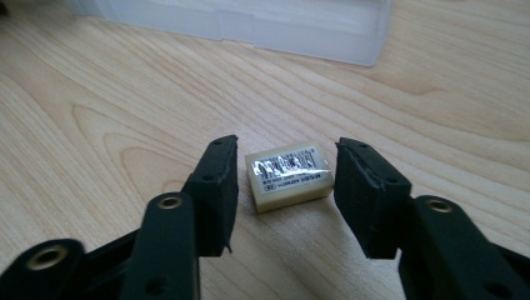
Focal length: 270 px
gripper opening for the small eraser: 3.1 centimeters
